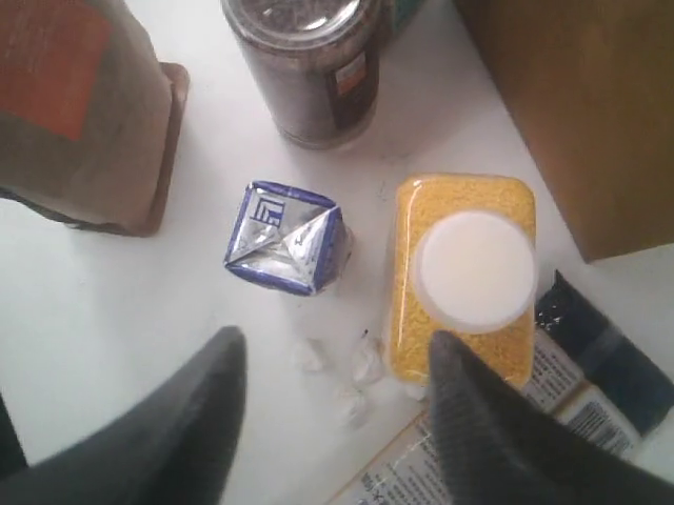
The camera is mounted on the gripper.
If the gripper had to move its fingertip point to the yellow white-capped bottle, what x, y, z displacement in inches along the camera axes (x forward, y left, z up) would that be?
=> (1.7, -1.6, 0.6)
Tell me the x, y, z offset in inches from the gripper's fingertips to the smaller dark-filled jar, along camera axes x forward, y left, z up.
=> (4.5, 0.5, 4.2)
